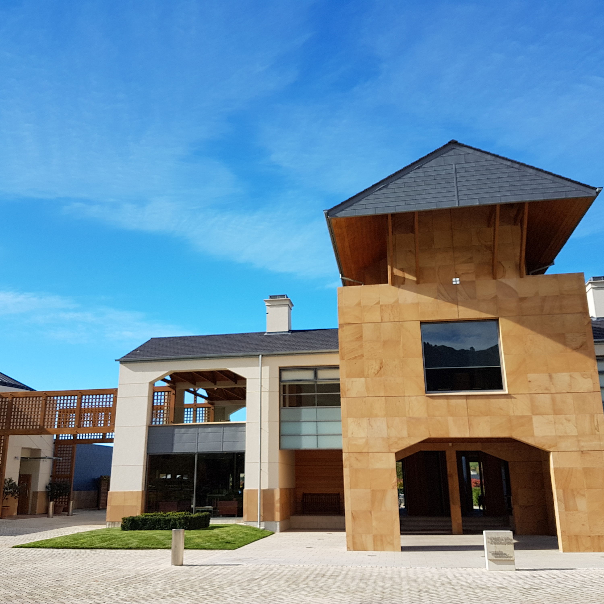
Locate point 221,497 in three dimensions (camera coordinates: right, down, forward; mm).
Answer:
(-3434, 8392, 24969)

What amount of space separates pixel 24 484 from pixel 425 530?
22818 mm

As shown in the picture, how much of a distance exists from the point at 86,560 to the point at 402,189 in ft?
45.7

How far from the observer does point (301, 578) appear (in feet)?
41.0

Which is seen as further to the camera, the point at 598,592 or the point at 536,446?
the point at 536,446

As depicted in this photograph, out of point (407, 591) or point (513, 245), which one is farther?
point (513, 245)

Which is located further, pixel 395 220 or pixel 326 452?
pixel 326 452

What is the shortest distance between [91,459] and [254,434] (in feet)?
72.2

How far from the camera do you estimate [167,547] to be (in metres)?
17.8

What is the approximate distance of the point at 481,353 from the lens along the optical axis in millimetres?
17562

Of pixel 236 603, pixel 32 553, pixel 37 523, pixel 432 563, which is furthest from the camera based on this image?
pixel 37 523

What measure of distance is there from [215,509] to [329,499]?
17.8ft

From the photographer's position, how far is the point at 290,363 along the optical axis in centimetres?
2520

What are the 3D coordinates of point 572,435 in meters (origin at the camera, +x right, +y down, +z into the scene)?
(7.68, 3.78, 16.50)

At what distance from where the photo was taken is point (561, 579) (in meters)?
11.8

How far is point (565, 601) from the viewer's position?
9797 millimetres

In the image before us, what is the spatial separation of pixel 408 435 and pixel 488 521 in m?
10.6

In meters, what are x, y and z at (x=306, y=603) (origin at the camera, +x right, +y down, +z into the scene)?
(0.09, 5.22, 10.09)

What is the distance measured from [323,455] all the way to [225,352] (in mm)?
7066

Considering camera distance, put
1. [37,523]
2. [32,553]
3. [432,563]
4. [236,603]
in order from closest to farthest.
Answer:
[236,603] → [432,563] → [32,553] → [37,523]

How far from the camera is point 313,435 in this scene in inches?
949

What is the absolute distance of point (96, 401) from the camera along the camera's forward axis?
93.6ft

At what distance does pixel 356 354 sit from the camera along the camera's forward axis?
706 inches
